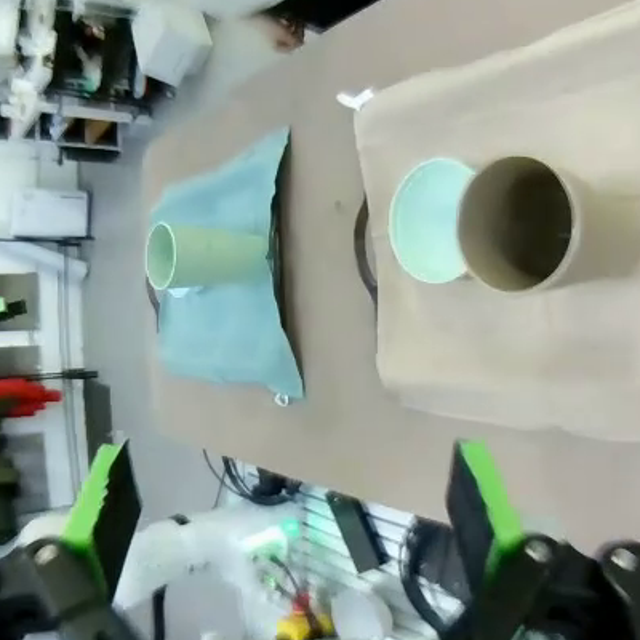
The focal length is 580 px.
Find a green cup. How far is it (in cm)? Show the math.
Position in the image: (186, 256)
Endpoints: (146, 256), (266, 256)
Span in pixels = 266 − 146 = 120 px
Actual span ≈ 16.4 cm
Distance from the camera = focal length × actual span ÷ span in pixels = 580 × 16.4 ÷ 120 = 79.3 cm
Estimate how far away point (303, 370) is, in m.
0.752
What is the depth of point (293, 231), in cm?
75.8
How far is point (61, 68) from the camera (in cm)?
275.6
